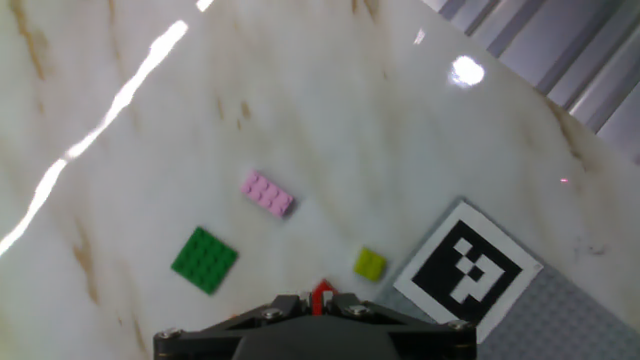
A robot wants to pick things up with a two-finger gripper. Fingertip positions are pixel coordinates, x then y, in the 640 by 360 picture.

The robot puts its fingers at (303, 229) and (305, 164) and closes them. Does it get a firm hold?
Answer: No

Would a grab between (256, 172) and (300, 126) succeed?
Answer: No

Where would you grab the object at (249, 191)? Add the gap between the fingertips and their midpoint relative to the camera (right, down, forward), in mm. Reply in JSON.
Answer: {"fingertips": [[251, 217], [284, 169]], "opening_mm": 38, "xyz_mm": [-36, 12, 295]}

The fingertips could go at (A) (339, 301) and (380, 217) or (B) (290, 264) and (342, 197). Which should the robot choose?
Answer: A

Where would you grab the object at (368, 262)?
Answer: [[342, 250], [396, 276]]

